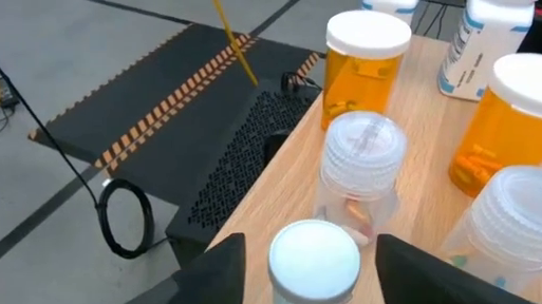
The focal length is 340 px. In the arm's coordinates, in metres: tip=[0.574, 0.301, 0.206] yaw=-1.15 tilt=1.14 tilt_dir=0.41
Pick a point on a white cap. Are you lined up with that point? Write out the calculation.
White cap: at (314, 284)
Where the gripper would land if it went straight down: (310, 253)
Error right in the picture ≈ -0.001 m
Error up in the picture ≈ -0.016 m
Picture right, in the arm's axes = (cos(yaw), sin(yaw)) = (cos(-1.15), sin(-1.15)) = (0.408, -0.913)
Picture up, in the arm's axes = (-sin(yaw), cos(yaw)) = (0.913, 0.408)
Move = error right × picture right + error up × picture up = -0.001 × (0.408, -0.913) + (-0.016) × (0.913, 0.408) = (-0.015, -0.006) m
New position = tip + move = (0.574, 0.301) + (-0.015, -0.006) = (0.559, 0.295) m
Length of the move = √((-0.015)² + (-0.006)²) = 0.016 m
Lined up (within 0.02 m)? 0.016 < 0.02, so yes
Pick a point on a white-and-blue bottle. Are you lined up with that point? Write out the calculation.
White-and-blue bottle: at (488, 42)
Where the gripper would land if it went straight down: (310, 253)
Error right in the picture ≈ 0.124 m
Error up in the picture ≈ 0.157 m
Picture right, in the arm's axes = (cos(yaw), sin(yaw)) = (cos(-1.15), sin(-1.15)) = (0.408, -0.913)
Picture up, in the arm's axes = (-sin(yaw), cos(yaw)) = (0.913, 0.408)
Move = error right × picture right + error up × picture up = 0.124 × (0.408, -0.913) + 0.157 × (0.913, 0.408) = (0.194, -0.049) m
New position = tip + move = (0.574, 0.301) + (0.194, -0.049) = (0.768, 0.252) m
Length of the move = √(0.194² + (-0.049)²) = 0.200 m
Lined up (within 0.02 m)? 0.200 ≥ 0.02, so no
